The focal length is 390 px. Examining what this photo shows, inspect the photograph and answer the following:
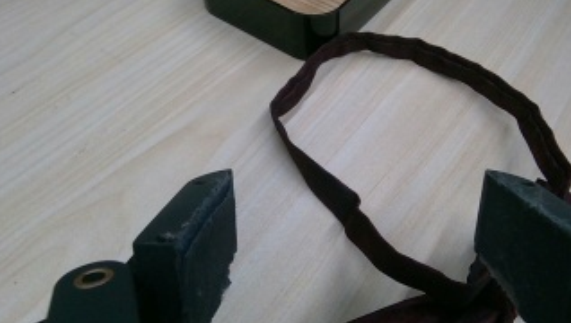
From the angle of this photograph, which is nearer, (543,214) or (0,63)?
(543,214)

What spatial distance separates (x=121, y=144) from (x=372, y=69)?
5.37 inches

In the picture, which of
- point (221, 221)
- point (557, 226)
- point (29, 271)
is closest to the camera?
point (557, 226)

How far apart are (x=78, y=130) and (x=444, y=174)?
0.178m

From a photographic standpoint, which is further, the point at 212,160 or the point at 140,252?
the point at 212,160

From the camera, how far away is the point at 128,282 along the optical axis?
0.068 meters

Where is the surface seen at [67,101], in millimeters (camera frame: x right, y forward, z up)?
(-111, 210, 31)

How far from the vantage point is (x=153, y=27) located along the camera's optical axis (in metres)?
0.241

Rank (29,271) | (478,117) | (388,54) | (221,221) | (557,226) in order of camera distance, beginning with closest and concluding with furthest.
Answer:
(557,226)
(221,221)
(29,271)
(478,117)
(388,54)

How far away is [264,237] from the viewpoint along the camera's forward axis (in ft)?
0.535

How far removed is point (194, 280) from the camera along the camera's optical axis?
7.6cm

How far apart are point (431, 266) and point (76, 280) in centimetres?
12.9

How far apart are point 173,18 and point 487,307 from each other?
227 mm

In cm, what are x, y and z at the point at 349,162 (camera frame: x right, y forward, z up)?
(3.0, 18.3, 0.0)

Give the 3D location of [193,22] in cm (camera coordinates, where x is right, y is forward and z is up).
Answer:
(-5.5, 24.3, 8.4)

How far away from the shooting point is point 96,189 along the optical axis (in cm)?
18.0

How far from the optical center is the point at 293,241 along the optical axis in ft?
0.531

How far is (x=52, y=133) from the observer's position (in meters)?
0.198

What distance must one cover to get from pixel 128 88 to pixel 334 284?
0.484ft

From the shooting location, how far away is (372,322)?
13.7 cm

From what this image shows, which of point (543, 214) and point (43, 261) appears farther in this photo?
point (43, 261)

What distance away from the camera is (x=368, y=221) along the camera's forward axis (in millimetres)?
155

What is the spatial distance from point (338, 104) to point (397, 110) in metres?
0.031
